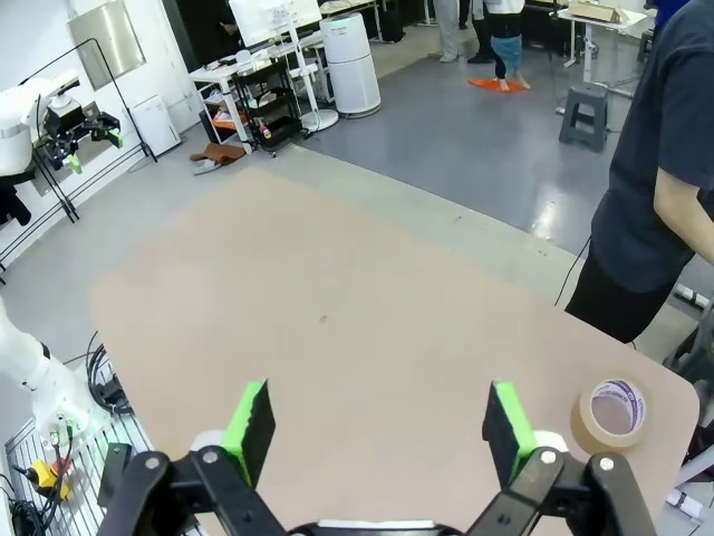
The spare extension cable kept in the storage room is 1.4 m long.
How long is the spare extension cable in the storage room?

1.4 m

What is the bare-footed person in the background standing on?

The person is standing on an orange mat on the floor.

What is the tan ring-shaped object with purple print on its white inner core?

It is a roll of tape.

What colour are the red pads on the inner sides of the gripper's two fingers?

Green

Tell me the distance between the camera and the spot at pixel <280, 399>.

~0.57 m

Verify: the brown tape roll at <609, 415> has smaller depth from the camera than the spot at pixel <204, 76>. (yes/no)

yes

